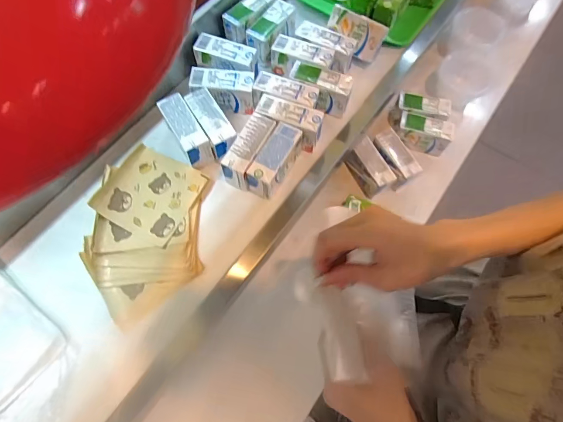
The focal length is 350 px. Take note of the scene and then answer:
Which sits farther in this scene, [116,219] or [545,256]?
[116,219]

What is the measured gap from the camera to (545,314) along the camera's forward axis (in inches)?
10.95

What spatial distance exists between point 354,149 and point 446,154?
0.805 feet

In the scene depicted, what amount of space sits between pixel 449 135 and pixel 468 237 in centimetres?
44.3

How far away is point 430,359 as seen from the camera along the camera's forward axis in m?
0.424

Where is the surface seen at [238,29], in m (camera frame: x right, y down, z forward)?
(-0.078, -0.331, 0.638)

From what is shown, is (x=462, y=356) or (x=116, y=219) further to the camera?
(x=116, y=219)

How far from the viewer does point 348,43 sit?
0.623 metres

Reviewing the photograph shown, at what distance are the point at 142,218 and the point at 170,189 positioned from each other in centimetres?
6.4

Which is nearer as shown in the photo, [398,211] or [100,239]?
[100,239]

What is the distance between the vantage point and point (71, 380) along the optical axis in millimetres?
472

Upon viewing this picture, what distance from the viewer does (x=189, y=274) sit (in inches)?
21.00

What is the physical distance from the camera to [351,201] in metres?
0.664

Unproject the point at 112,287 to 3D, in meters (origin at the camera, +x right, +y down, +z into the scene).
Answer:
(-0.249, 0.112, 0.515)

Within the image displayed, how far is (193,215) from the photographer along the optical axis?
0.550 m

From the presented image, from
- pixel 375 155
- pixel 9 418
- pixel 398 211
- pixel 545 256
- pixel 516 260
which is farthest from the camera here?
pixel 398 211

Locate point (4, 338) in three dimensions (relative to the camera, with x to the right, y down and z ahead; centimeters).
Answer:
(-38.2, 17.7, 48.3)

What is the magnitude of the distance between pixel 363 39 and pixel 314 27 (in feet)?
0.317

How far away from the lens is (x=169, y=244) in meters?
0.535

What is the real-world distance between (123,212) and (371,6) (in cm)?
59.3

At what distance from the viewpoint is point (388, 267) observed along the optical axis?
30.9cm

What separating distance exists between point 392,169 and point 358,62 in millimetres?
214

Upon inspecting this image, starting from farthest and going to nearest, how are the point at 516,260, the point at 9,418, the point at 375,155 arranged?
1. the point at 375,155
2. the point at 9,418
3. the point at 516,260
